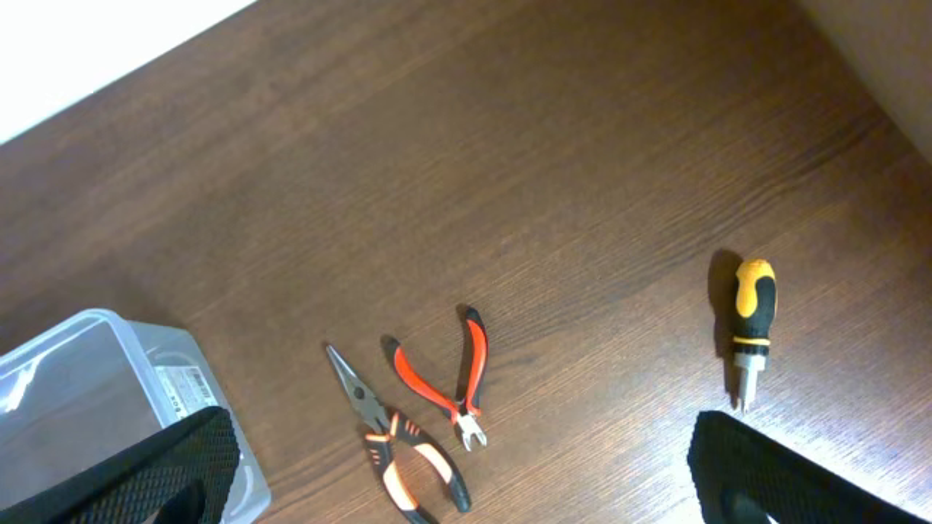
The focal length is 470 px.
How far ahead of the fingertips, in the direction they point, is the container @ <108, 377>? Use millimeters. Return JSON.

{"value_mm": 242}

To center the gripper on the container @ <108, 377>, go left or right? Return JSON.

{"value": "left"}

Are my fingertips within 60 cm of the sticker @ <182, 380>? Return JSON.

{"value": true}

